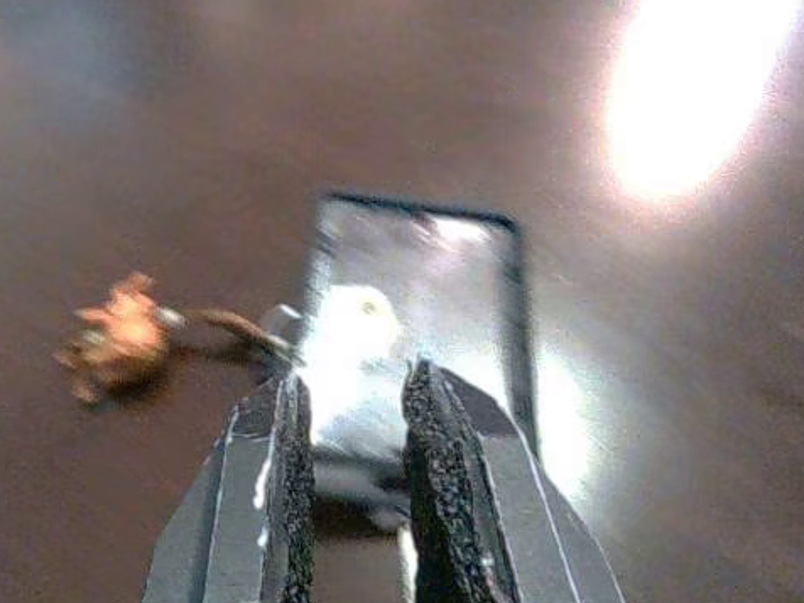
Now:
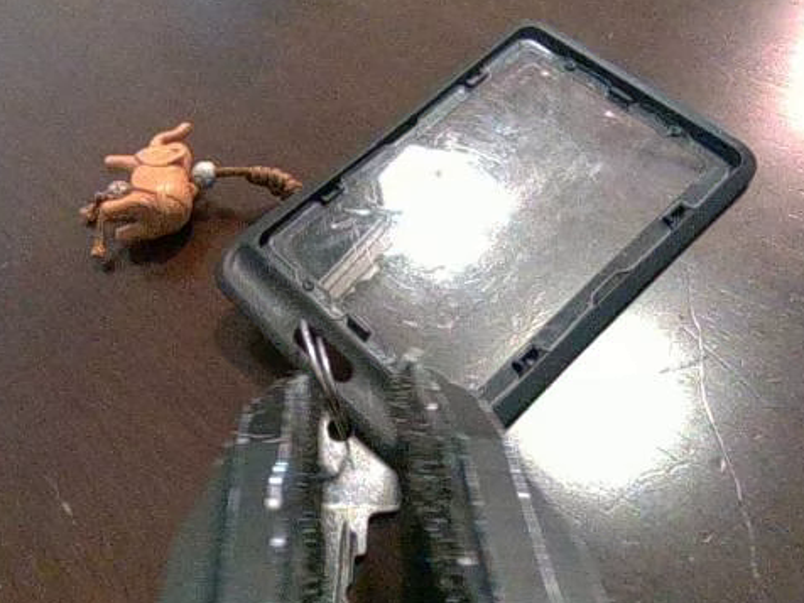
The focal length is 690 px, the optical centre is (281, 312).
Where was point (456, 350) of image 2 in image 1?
hidden
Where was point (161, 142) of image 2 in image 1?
[123, 294]
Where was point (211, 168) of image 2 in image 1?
[178, 317]
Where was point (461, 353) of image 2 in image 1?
hidden
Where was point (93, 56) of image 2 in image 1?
[38, 211]
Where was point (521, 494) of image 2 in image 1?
on the gripper
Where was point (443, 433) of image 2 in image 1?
on the gripper
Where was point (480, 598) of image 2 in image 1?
on the gripper
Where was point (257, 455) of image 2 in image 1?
on the gripper
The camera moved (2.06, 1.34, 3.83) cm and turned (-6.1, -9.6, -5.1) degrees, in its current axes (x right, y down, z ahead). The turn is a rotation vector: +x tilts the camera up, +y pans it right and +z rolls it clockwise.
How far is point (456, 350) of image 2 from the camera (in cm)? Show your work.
Same point in image 1: hidden, so can't triangulate
Depth by eye ≈ 13.2 cm
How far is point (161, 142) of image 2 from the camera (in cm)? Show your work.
Same point in image 1: (123, 294)
Lens distortion: small
With the camera's turn undone = (123, 294) rotated by (6.1, 9.6, 5.1) degrees = (246, 212)
Shift in x = 246 - 161 = 85 px
Pixels from centre = 246 - 281 = -35 px
Depth = (focal length × move right - pixels from centre × move ahead) / shift = (690 × 2.06 - (-35) × 3.83) / 85 = (1421.4 - (-134.05)) / 85 = 1555.45 / 85 = 18.3 cm
